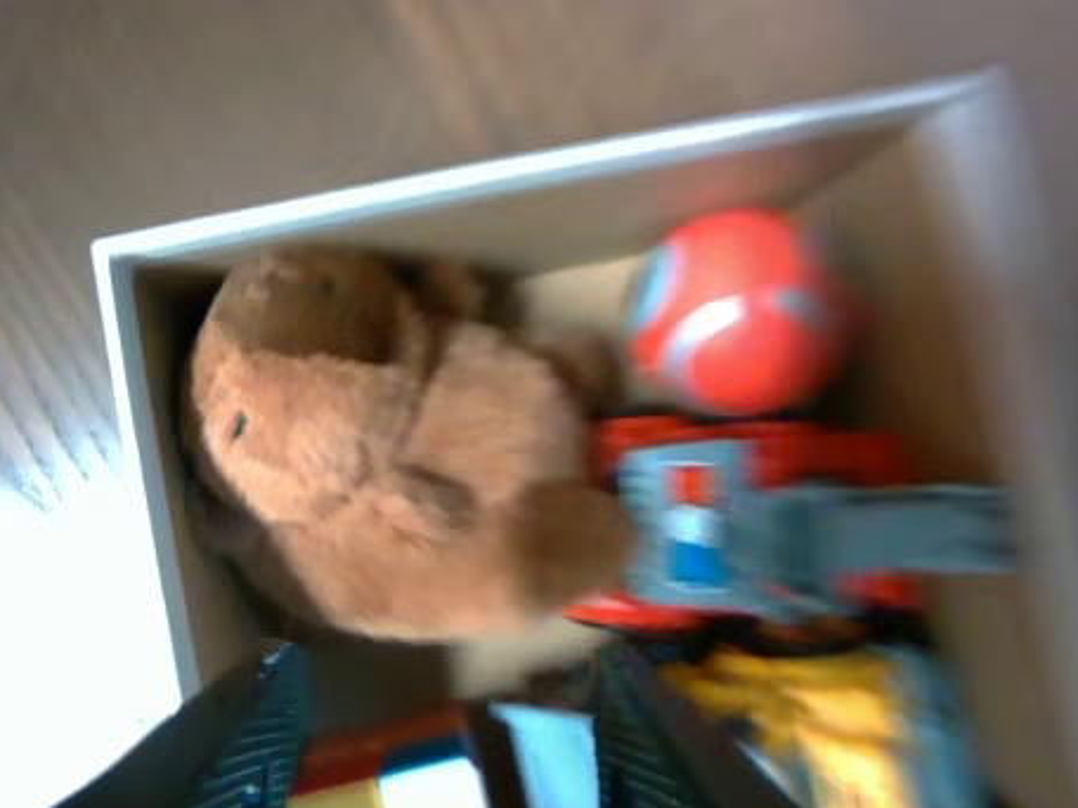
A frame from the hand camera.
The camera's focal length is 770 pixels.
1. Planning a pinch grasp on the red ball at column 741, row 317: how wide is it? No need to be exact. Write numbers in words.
five centimetres
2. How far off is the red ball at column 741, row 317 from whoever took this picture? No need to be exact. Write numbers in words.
nineteen centimetres
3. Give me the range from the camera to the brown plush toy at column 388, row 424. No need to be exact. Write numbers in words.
seventeen centimetres
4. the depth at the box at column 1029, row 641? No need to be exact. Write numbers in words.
seventeen centimetres
